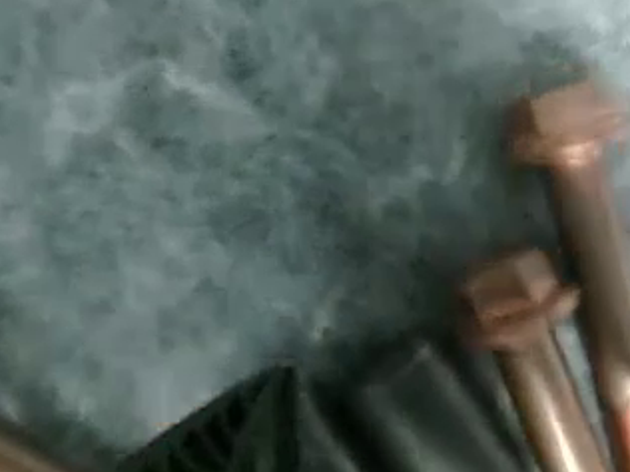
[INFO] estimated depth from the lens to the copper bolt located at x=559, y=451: 0.127 m.
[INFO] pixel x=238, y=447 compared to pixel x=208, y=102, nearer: Pixel x=238, y=447.
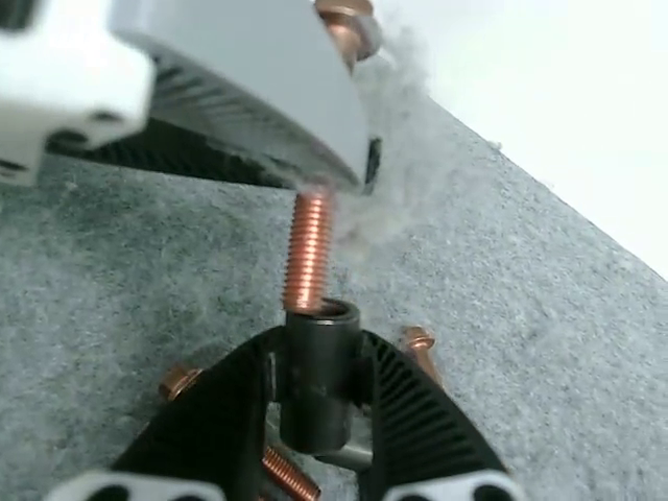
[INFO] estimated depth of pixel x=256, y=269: 0.243 m.
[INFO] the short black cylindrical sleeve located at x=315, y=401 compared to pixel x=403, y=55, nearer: The short black cylindrical sleeve located at x=315, y=401.
